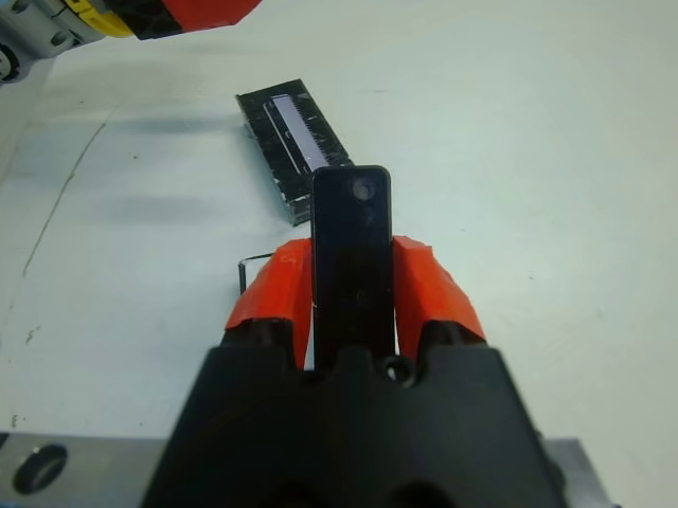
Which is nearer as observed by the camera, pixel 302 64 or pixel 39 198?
pixel 39 198

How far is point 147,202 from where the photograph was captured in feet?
0.75

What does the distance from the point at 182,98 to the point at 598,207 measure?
345 mm

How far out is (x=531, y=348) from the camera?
184mm

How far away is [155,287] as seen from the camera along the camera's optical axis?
0.20 metres

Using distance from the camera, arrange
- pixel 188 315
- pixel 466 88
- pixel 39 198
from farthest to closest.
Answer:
1. pixel 466 88
2. pixel 39 198
3. pixel 188 315

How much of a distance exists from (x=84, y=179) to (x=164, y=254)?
0.10 m

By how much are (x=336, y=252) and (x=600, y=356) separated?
174 millimetres

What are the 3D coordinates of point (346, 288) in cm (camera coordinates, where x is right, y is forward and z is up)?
(-0.1, 11.1, -0.5)

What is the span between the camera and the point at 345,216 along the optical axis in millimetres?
111

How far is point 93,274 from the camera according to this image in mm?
206

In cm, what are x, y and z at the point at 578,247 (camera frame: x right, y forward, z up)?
(15.4, 21.1, 1.8)

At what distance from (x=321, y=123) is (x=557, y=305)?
7.75 inches

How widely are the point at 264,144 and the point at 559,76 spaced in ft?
0.89

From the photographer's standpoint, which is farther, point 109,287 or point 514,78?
point 514,78

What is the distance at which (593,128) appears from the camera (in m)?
0.26

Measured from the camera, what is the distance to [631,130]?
253mm

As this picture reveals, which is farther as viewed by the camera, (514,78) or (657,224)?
(514,78)

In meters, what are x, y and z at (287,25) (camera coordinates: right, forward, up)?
(-0.063, 0.321, 0.254)

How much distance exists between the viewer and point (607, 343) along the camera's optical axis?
184mm

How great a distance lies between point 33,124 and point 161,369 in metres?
0.27

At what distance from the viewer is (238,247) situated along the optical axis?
0.698ft

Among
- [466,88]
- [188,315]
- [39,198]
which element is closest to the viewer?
[188,315]
